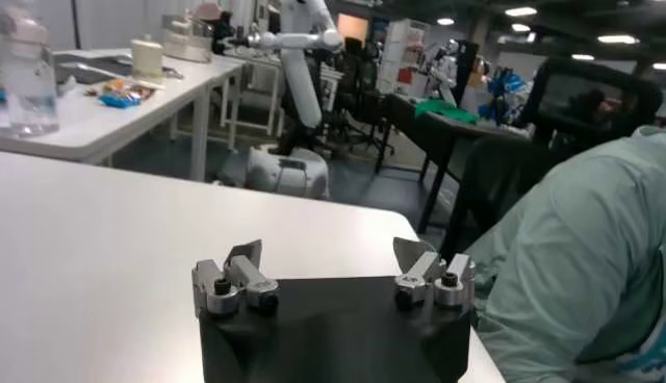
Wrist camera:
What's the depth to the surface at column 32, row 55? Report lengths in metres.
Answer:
0.555 meters
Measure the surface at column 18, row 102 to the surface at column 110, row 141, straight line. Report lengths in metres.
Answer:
0.158 meters
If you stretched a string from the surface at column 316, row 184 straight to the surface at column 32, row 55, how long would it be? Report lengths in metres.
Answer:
1.769 meters
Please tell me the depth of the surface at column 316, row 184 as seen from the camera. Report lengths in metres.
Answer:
2.277 meters
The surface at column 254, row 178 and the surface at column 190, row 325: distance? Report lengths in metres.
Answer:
1.913 meters
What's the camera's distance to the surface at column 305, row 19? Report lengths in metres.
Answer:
1.816 meters
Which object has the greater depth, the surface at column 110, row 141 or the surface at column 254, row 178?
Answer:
the surface at column 254, row 178
